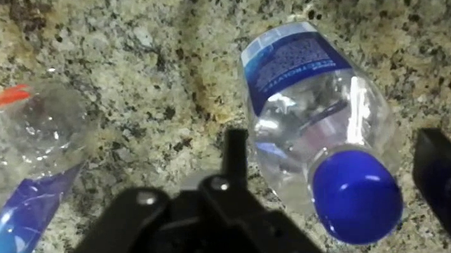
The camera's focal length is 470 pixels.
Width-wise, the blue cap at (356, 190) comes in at three centimetres.
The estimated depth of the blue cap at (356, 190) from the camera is fifteen centimetres.
